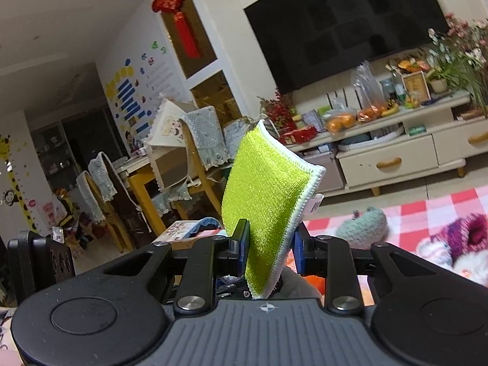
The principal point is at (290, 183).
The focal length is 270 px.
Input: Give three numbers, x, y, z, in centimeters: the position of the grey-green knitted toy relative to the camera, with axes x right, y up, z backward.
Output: (14.5, -10.0, -39.3)
